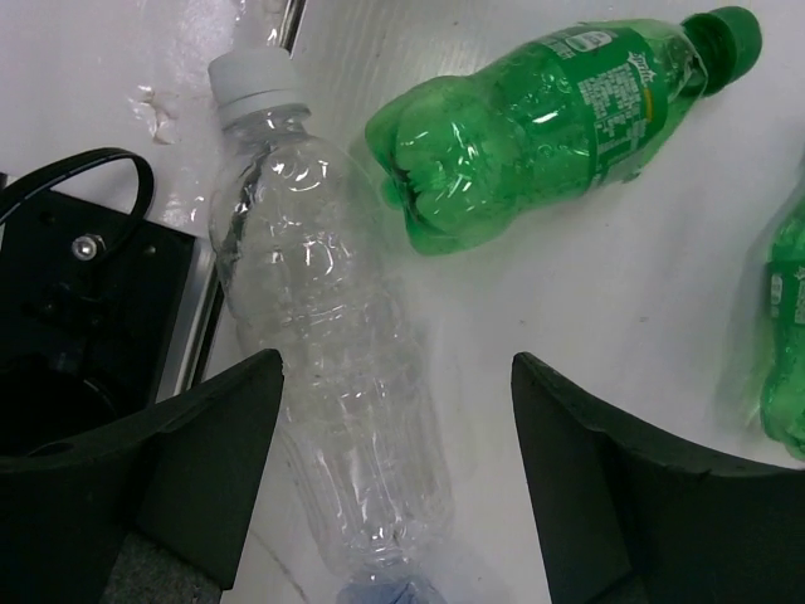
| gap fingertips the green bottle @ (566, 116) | 4 inches |
